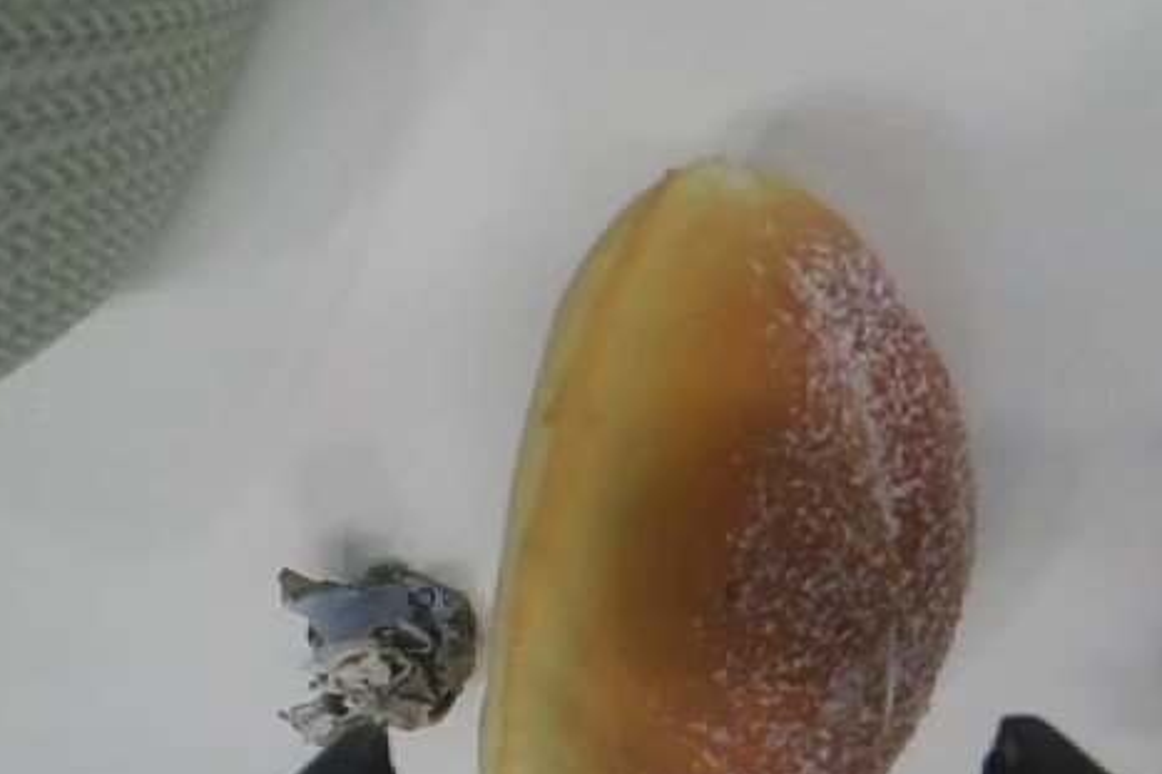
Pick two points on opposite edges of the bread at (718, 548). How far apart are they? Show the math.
Actual size ≈ 6.0 cm
Edges: (511, 507), (960, 597)
Size in the image = sqrt((960 - 511)^2 + (597 - 507)^2) = 458 px
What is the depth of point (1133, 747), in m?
0.20
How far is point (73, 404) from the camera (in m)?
0.23
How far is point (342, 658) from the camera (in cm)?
20.7
